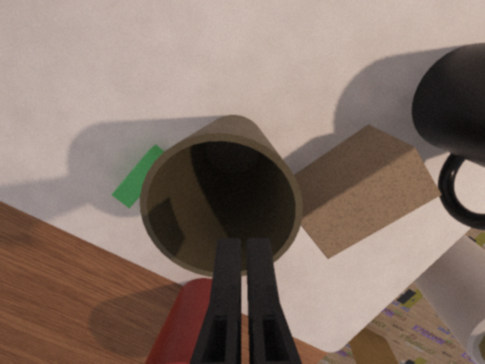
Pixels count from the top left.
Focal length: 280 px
* **fingertip approach offset of the block at column 136, row 178 (mm):** 122
* **measured fingertip distance to the box at column 362, row 188 (mm):** 98
